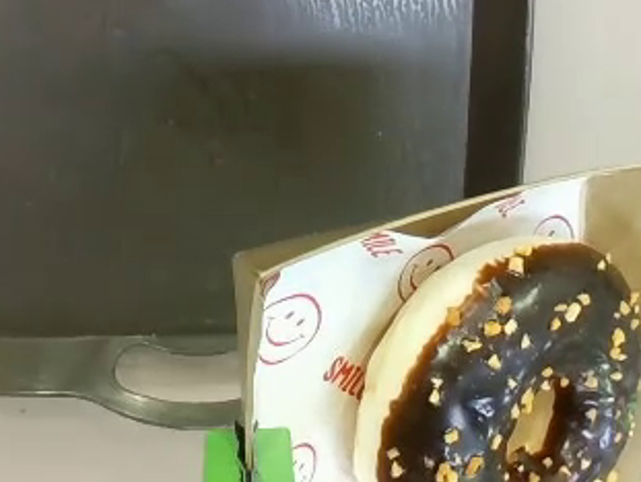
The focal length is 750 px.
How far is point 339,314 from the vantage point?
15.1 cm

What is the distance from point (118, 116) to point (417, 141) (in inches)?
5.17

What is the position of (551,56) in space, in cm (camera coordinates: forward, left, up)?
(32.3, -10.6, 8.3)

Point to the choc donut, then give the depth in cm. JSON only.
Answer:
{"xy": [516, 396], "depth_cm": 16.6}

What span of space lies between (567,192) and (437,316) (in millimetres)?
52

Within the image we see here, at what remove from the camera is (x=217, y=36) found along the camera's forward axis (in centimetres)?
30.2

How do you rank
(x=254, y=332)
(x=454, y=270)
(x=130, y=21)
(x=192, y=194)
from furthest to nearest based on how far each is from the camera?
(x=192, y=194), (x=130, y=21), (x=454, y=270), (x=254, y=332)

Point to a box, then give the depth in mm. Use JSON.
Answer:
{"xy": [639, 233], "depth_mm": 184}

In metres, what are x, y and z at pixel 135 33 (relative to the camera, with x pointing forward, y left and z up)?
(0.298, 0.077, 0.087)

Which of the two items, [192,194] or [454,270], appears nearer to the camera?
[454,270]

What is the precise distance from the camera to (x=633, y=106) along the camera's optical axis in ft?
1.101

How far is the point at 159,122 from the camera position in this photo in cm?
31.4

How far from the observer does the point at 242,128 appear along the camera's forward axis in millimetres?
318

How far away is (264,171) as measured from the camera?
32.7 centimetres

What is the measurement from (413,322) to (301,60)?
18.1 cm

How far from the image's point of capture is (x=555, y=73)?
326 millimetres

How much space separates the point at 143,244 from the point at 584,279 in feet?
0.717

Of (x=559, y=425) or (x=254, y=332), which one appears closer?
(x=254, y=332)

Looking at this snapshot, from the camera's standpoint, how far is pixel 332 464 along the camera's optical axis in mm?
163
